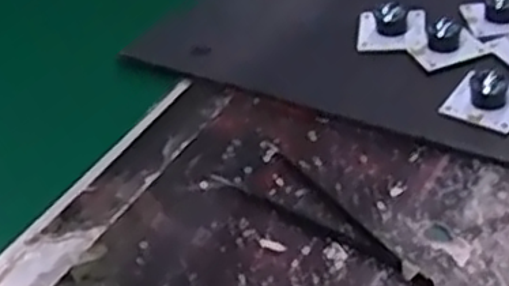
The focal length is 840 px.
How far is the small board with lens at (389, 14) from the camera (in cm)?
54.5
